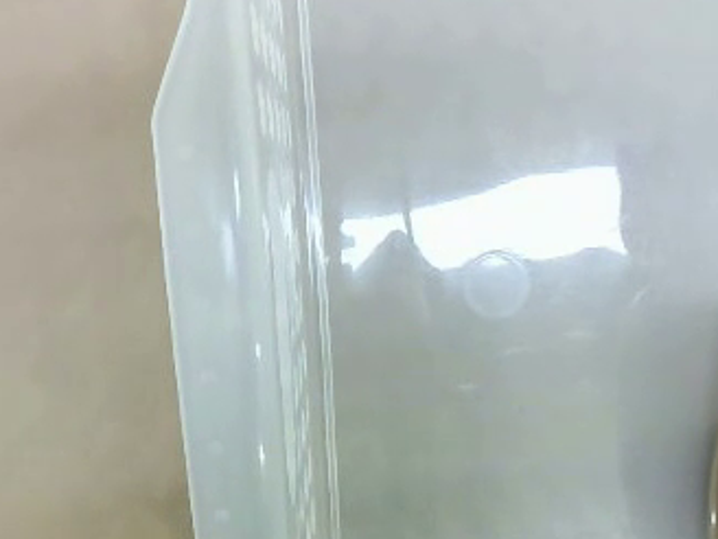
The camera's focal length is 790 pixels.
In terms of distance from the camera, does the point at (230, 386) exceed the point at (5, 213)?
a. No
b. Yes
a. No
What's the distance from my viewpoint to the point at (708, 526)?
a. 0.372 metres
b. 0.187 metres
b. 0.187 metres
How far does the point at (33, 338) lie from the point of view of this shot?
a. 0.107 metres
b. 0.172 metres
b. 0.172 metres
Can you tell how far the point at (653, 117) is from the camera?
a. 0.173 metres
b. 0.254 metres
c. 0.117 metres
a. 0.173 metres
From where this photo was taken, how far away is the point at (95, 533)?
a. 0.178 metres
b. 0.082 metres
a. 0.178 metres
